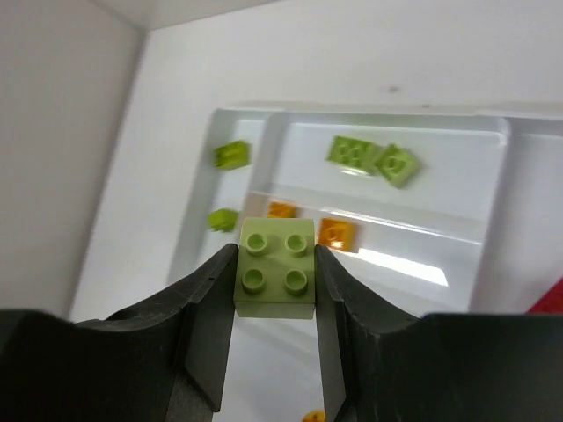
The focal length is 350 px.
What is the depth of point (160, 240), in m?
0.572
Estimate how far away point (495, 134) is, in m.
0.309
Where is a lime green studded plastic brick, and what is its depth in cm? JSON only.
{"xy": [274, 285], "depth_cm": 13.2}
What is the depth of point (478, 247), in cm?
30.0
